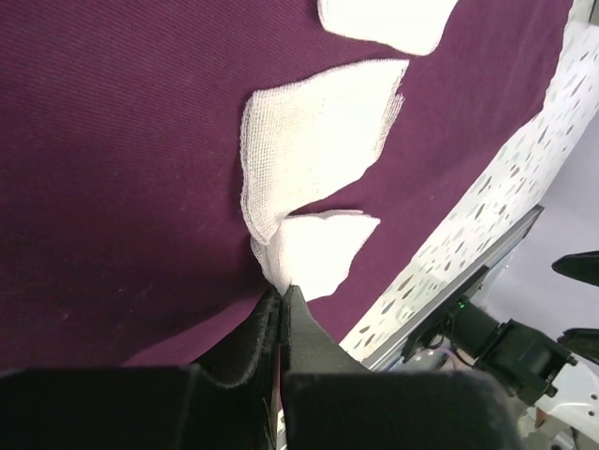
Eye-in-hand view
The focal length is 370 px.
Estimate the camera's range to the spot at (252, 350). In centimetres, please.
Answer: About 8.3 centimetres
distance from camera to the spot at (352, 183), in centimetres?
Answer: About 15.9 centimetres
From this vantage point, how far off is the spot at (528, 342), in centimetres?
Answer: About 44.9 centimetres
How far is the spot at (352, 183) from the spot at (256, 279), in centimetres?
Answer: About 5.8 centimetres
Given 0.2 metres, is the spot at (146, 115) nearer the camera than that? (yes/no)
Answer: Yes
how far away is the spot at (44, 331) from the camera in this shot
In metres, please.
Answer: About 0.093 metres
